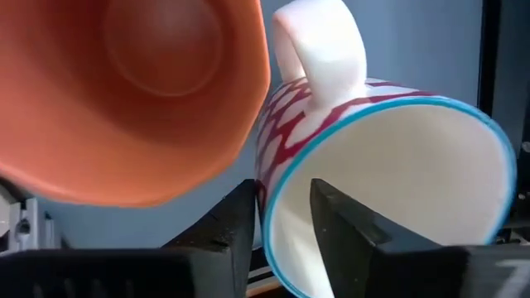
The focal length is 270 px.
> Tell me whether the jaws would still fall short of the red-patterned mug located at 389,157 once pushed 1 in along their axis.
no
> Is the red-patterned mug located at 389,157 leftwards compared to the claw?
no
